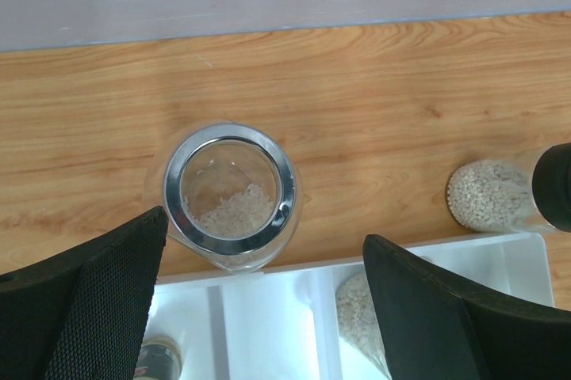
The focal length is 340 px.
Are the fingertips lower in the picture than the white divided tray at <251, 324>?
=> No.
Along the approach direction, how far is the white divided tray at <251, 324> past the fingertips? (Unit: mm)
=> 12 mm.
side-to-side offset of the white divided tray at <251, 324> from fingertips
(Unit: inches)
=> Left by 0.4 in.
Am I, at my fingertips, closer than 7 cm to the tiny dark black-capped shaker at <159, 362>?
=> No.
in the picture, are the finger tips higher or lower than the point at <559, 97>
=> Lower.
